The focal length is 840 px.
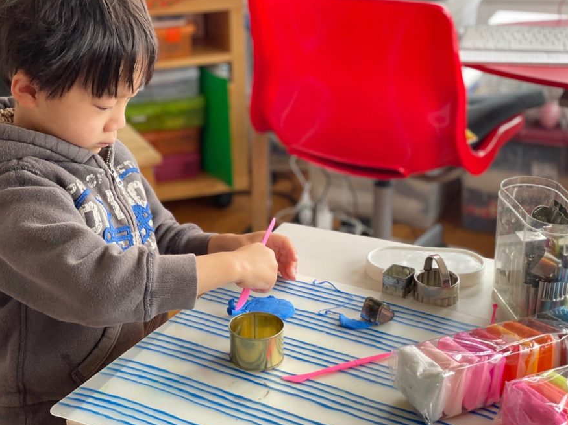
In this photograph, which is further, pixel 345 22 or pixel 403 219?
pixel 403 219

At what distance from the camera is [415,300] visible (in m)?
1.02

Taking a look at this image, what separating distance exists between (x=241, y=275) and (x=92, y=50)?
0.97 feet

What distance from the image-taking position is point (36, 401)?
101 centimetres

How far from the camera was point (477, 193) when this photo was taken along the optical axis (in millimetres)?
2599

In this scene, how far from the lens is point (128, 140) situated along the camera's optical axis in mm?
2274

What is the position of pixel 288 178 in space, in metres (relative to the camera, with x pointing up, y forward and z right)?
(0.12, 2.99, 0.02)

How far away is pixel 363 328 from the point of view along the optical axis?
3.14 feet

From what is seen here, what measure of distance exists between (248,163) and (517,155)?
92cm

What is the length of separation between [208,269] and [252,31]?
1.07 meters

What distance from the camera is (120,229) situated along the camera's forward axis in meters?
1.03

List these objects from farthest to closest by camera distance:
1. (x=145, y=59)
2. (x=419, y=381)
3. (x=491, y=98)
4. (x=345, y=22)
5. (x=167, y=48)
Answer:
(x=167, y=48)
(x=491, y=98)
(x=345, y=22)
(x=145, y=59)
(x=419, y=381)

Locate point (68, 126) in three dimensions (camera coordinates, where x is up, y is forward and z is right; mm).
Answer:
(99, 950, -246)

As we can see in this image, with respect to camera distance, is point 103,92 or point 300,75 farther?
point 300,75

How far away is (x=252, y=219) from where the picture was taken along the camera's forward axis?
8.47 ft

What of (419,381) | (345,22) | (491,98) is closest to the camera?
(419,381)

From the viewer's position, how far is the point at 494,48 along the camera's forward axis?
1.83m

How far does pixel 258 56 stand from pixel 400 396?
4.04 ft

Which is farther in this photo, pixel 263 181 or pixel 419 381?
pixel 263 181

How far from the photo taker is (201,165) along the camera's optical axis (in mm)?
2787

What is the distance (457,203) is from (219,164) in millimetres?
805

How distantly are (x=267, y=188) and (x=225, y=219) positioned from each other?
34 cm

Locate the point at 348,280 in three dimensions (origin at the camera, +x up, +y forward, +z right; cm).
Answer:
(-9, 107, 8)
